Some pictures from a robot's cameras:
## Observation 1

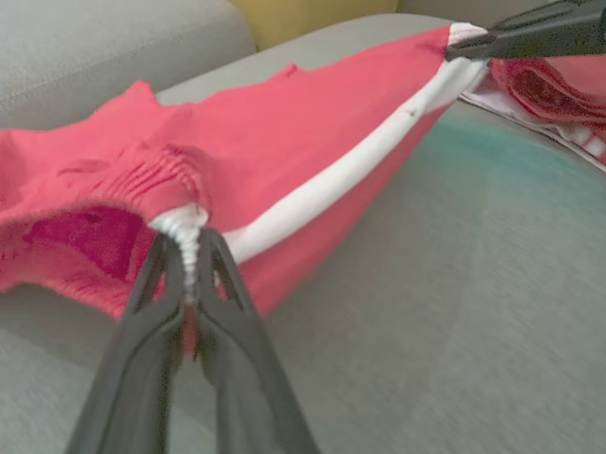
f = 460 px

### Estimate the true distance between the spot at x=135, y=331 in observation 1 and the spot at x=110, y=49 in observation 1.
50.8 centimeters

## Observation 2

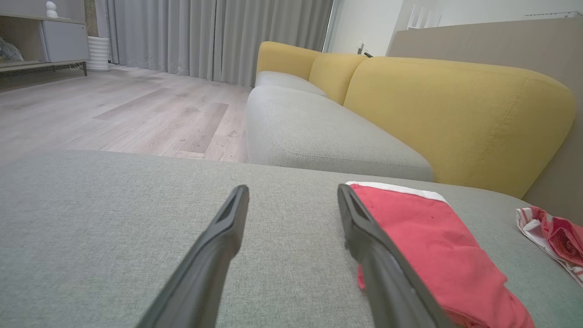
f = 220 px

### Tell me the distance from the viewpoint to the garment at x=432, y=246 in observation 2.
21.6 centimeters

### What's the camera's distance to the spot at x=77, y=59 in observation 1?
45.4 centimeters

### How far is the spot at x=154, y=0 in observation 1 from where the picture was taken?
58.1 centimeters

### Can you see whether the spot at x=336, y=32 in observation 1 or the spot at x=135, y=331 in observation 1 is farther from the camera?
the spot at x=336, y=32 in observation 1

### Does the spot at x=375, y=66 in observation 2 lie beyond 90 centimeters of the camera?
yes

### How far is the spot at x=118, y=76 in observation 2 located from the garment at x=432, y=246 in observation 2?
326.7 centimeters

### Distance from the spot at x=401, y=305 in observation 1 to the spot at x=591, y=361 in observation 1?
8.0 centimeters

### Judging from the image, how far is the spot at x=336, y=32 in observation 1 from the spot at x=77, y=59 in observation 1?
30.2 centimeters

